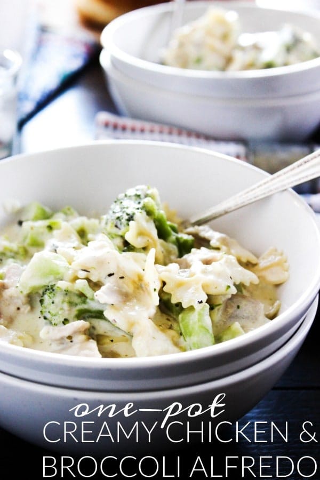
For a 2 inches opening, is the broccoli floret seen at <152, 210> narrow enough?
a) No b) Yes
b
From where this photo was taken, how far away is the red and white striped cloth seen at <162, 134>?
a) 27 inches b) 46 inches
a
